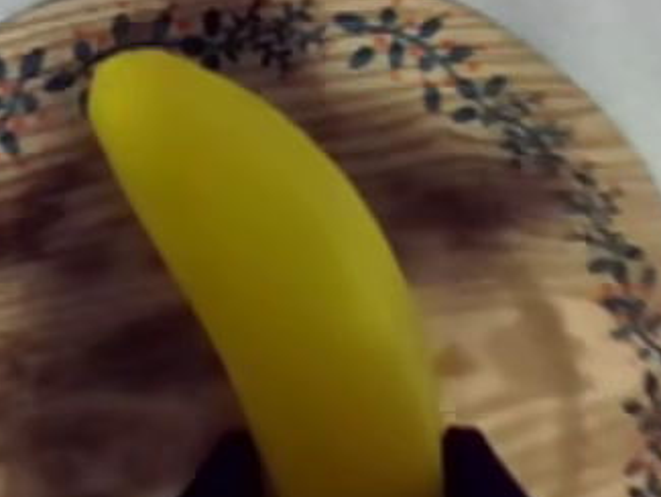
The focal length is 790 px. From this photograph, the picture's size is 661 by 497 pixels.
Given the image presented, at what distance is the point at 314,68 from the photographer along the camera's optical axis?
20.5 cm

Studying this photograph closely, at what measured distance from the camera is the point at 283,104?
0.21 metres

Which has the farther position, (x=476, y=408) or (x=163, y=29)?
(x=476, y=408)

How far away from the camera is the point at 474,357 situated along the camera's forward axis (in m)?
0.23

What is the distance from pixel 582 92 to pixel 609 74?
0.02m

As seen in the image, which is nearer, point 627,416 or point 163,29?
point 163,29

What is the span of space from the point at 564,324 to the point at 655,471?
66 millimetres

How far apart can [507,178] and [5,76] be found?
0.14m

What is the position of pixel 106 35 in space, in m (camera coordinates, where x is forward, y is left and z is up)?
(0.195, 0.058, 0.055)

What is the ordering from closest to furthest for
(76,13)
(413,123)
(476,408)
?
(76,13) → (413,123) → (476,408)

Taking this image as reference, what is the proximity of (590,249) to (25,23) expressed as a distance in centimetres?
17.2

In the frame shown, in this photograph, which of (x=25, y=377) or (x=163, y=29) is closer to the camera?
(x=163, y=29)

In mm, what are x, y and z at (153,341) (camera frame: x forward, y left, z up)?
(222, 51, -26)

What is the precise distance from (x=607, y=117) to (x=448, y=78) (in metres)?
0.05

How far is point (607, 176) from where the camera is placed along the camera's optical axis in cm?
22.0

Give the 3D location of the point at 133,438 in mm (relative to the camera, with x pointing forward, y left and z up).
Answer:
(227, 59, -56)

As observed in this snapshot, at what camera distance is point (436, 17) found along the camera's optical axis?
205 millimetres

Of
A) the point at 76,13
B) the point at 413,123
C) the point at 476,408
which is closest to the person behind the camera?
the point at 76,13

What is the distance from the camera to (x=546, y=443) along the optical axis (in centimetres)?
24.3

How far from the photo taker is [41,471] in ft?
0.74

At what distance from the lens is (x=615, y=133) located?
0.22 meters

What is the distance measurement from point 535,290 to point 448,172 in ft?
0.15

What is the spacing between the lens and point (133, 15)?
0.638ft
